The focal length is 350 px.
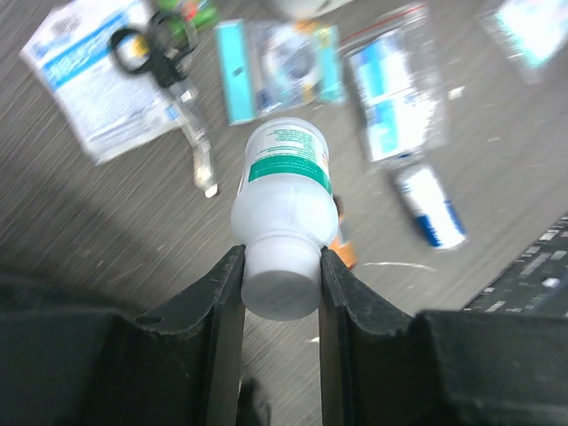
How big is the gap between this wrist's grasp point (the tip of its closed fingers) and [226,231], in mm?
183

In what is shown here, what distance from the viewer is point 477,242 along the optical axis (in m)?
0.368

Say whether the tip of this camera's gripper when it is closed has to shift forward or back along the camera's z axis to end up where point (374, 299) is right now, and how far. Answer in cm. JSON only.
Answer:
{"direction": "back", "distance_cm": 6.0}

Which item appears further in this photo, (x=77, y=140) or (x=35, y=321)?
(x=77, y=140)

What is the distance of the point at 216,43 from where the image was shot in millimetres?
280

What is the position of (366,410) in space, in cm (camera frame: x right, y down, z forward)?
(1.7, 4.0, 7.0)

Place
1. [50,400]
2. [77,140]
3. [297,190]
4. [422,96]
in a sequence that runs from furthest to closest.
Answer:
1. [422,96]
2. [77,140]
3. [297,190]
4. [50,400]

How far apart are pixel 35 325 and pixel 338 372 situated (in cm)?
7.1

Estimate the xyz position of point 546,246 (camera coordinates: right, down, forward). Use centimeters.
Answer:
(29.1, 3.5, 38.1)

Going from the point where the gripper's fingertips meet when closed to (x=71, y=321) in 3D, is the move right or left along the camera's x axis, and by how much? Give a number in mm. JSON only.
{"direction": "left", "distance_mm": 19}

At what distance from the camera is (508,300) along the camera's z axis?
15.48 inches

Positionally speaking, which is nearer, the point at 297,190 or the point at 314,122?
the point at 297,190

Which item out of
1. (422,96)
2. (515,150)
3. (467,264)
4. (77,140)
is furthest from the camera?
(467,264)

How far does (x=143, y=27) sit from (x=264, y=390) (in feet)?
1.190

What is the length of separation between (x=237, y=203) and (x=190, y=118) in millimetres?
173

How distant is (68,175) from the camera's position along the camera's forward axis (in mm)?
292

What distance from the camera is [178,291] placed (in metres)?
0.334

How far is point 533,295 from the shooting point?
39.6 cm

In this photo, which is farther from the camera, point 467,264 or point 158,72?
point 467,264

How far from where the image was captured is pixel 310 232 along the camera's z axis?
133 millimetres

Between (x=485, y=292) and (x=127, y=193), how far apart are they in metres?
0.386

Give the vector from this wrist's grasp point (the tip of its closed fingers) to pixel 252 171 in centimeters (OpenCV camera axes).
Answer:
(-1.1, -3.6, 0.2)

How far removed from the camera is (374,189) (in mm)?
334

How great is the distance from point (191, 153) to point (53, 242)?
0.146m

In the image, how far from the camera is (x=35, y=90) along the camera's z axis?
0.271 m

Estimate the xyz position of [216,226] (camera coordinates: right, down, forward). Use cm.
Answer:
(-6.3, 1.1, 32.2)

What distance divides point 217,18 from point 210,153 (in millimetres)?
107
